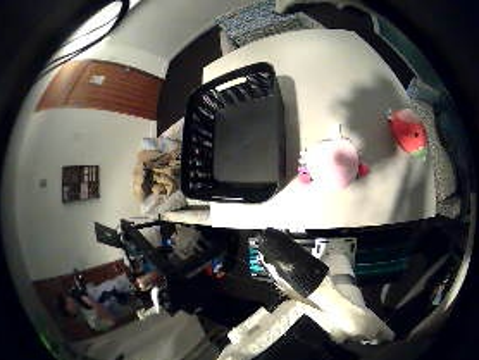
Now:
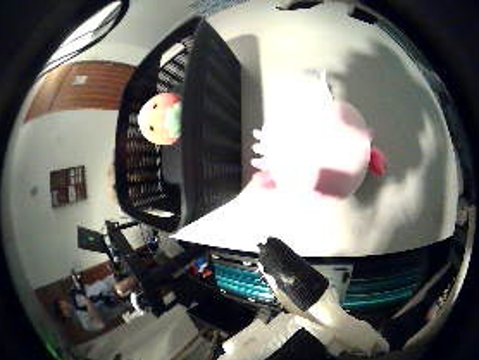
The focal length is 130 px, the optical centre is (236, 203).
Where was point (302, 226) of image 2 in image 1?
[323, 208]
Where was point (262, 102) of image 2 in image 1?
[299, 132]
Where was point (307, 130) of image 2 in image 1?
[331, 155]
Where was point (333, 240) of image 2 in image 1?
[342, 217]
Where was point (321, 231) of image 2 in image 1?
[335, 211]
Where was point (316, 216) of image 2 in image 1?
[331, 202]
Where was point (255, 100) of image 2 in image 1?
[295, 130]
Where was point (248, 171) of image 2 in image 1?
[290, 175]
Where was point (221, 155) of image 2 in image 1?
[283, 163]
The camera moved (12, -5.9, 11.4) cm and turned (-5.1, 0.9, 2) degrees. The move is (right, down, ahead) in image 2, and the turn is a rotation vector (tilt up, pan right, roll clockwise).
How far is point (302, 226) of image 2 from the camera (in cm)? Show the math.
In image 1: (323, 208)
Lens distortion: too large to triangulate
Depth ≈ 19.7 cm
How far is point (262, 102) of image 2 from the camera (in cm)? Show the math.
In image 1: (299, 132)
Lens distortion: too large to triangulate
Depth ≈ 18.7 cm
